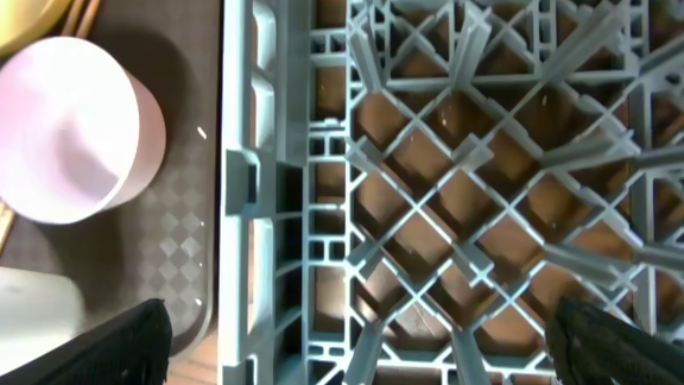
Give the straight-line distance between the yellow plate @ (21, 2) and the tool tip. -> 15.0 inches
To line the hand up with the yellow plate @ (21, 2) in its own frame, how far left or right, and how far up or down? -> left by 10.4 inches, up by 3.1 inches
